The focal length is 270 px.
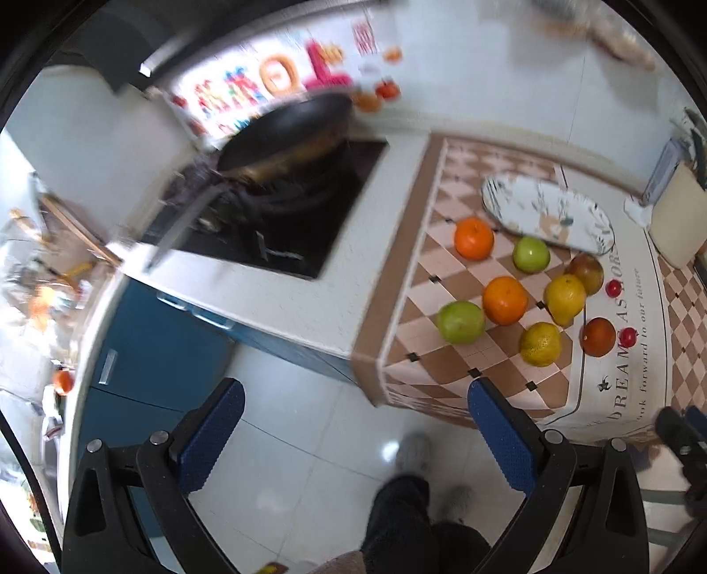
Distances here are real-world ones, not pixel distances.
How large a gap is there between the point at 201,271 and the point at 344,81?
0.558 metres

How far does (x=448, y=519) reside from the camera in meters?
0.695

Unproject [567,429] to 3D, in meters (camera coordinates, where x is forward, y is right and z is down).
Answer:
(0.331, 0.380, 0.233)

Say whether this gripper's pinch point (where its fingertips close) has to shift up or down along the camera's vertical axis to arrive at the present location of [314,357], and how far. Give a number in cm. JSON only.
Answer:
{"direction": "down", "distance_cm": 7.5}

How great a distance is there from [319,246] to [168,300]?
0.482 metres

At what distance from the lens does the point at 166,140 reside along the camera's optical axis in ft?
2.306

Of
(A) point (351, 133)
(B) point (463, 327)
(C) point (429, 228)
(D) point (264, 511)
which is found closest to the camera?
(B) point (463, 327)

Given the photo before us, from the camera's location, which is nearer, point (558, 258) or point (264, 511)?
point (558, 258)

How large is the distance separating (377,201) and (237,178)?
0.830ft

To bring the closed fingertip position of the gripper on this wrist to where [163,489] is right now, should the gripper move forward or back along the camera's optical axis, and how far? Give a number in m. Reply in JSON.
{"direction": "back", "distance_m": 0.087}

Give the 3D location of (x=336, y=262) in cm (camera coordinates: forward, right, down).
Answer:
(43.1, -3.1, -5.9)

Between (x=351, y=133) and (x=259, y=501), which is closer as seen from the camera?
(x=351, y=133)

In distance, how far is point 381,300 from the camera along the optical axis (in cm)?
38.3

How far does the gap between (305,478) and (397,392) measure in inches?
34.20

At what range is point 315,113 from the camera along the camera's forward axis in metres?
0.499

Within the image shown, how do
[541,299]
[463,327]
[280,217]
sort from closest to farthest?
[463,327]
[541,299]
[280,217]

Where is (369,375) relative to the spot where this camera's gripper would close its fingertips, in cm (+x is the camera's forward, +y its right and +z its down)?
(25.8, 2.1, 7.8)

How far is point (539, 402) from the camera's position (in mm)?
270

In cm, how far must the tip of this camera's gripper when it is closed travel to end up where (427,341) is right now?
23.2

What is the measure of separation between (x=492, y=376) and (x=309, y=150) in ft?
1.372

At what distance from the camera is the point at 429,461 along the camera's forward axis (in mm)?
890

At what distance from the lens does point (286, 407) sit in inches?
44.04

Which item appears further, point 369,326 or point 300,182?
point 300,182

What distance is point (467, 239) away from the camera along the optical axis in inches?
13.92

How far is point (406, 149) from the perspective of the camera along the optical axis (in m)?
0.541

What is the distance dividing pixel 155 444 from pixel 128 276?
2.813 ft

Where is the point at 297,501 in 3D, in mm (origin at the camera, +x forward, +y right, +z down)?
(908, -249, 868)
